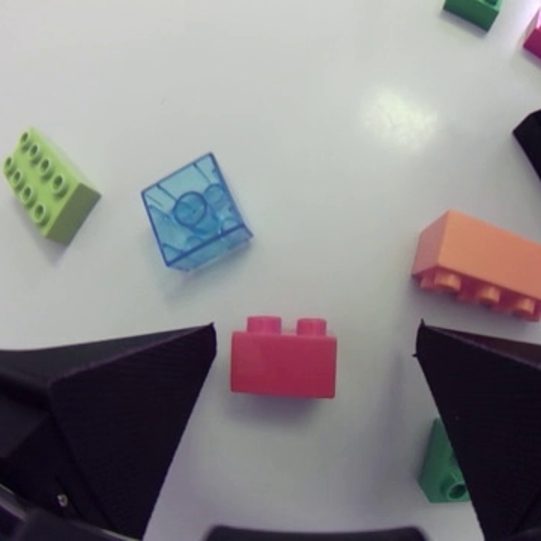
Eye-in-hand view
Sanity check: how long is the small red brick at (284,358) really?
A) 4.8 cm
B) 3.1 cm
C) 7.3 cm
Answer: B
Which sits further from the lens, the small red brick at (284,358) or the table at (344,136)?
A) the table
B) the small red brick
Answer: A
